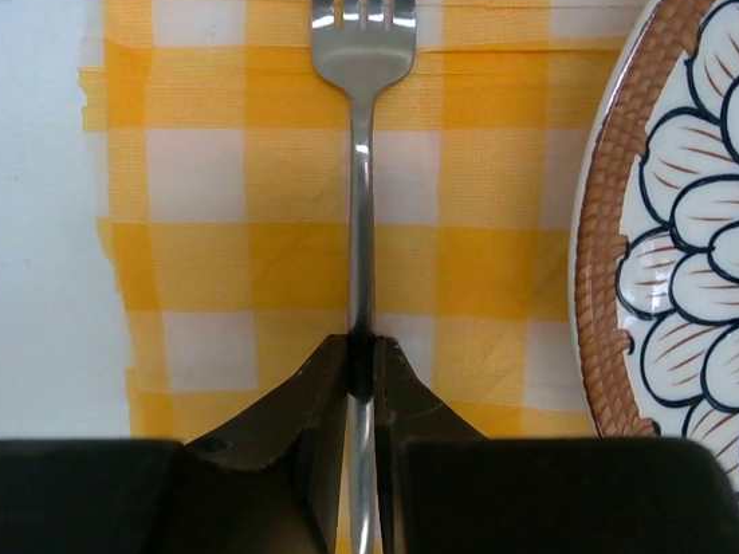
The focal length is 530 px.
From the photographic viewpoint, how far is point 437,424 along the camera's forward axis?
0.082 m

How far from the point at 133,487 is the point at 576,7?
0.134 meters

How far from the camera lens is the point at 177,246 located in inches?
5.82

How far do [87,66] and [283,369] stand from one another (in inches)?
4.41

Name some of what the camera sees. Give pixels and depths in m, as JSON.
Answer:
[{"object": "plate", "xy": [723, 227], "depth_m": 0.120}, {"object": "silver fork", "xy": [361, 160], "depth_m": 0.137}]

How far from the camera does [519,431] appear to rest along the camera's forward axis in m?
0.145

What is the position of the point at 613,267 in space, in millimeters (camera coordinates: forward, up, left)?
(111, 2, -53)

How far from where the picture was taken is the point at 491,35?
12.8 cm

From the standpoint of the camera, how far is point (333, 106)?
137mm

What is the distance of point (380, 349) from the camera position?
129 mm

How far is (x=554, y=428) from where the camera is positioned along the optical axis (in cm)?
14.3

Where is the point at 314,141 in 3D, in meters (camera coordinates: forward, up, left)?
(0.139, 0.036, 0.014)

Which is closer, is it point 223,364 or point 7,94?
point 223,364

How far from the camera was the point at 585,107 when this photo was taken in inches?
4.97

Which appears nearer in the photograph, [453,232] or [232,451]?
[232,451]

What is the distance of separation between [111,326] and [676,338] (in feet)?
0.561

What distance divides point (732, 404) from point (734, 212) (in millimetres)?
47

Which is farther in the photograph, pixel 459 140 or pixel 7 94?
pixel 7 94
